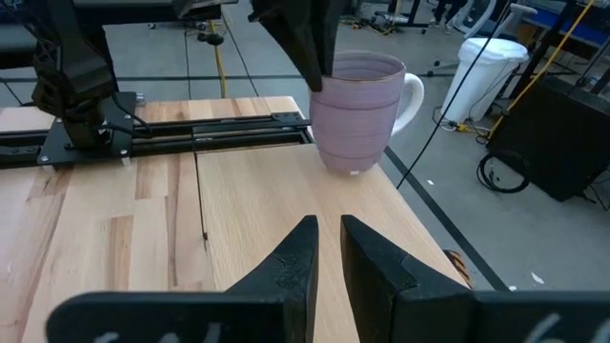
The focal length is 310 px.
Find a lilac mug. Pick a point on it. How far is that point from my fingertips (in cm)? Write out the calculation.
Where the fingertips would meet: pixel (333, 225), depth ≈ 10.9 cm
Lilac mug: pixel (357, 109), depth ≈ 25.0 cm
Ahead = object depth − fingertip depth = 25.0 − 10.9 = 14.1 cm
Right of the fingertips ≈ 3.4 cm
Down from the fingertips ≈ -7.0 cm
Total distance = √(ahead² + right² + down²) = √(14.1² + 3.4² + (-7.0)²) = 16.1 cm
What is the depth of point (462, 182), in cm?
192.4
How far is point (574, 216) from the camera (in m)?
1.809
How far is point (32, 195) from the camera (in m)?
0.435
